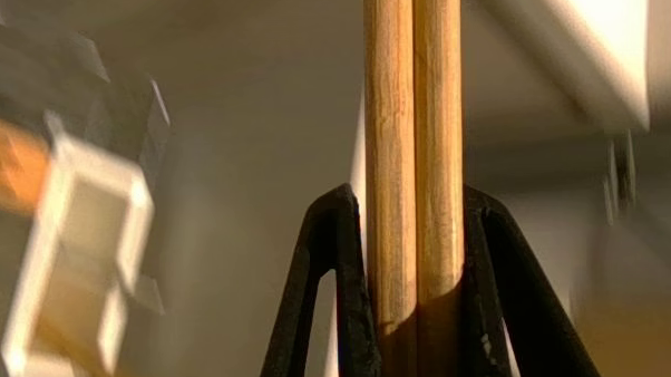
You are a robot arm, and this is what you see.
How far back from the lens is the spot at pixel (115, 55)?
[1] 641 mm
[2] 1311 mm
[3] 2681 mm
[1]
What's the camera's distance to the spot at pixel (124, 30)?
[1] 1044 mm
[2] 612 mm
[2]
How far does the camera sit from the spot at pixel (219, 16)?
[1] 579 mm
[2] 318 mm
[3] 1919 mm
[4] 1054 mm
[1]
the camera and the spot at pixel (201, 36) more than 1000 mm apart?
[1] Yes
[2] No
[2]
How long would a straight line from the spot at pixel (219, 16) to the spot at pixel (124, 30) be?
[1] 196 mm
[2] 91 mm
[2]
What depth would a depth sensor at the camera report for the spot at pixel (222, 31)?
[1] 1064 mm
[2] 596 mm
[2]
